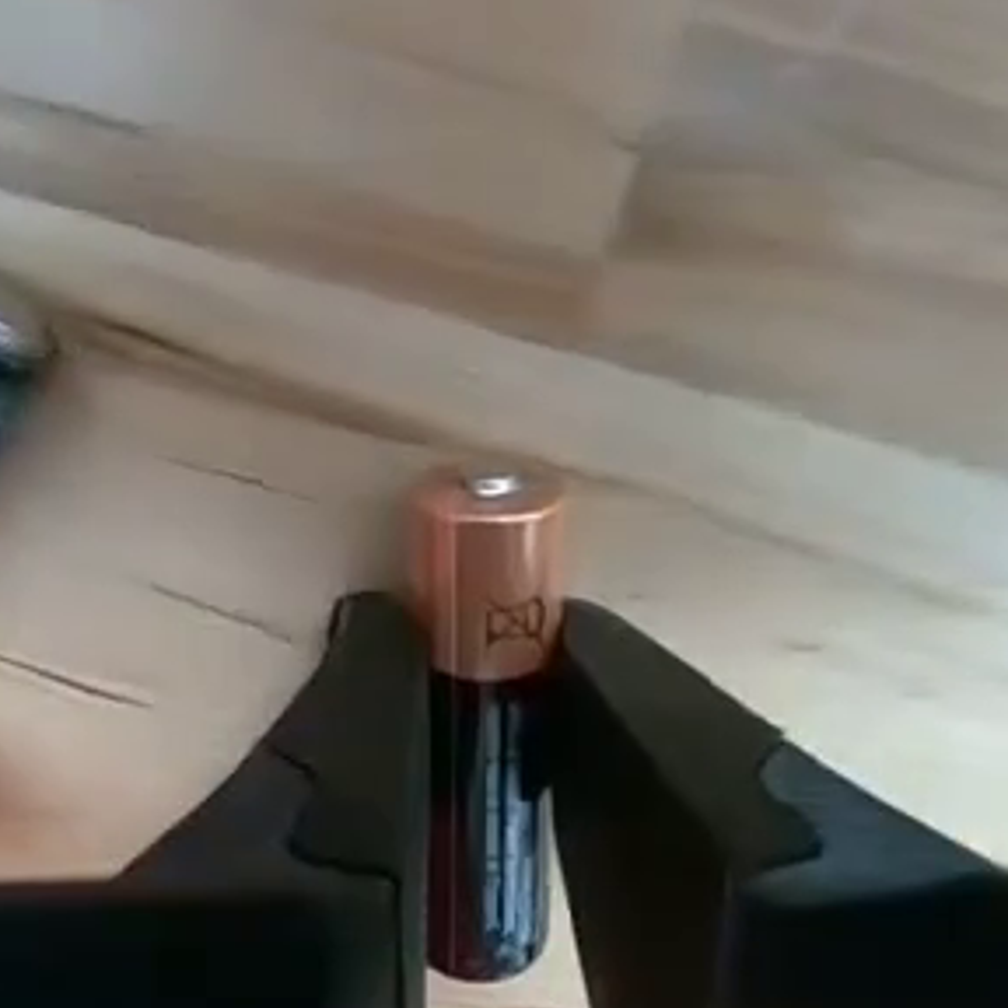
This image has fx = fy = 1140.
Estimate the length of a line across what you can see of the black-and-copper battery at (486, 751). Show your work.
Physical size ≈ 4.6 cm
Edges: (486, 467), (486, 978)
Apparent size = 978 - 467 = 511 px
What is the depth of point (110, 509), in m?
0.10
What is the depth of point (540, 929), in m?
0.10
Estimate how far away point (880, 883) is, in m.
0.06
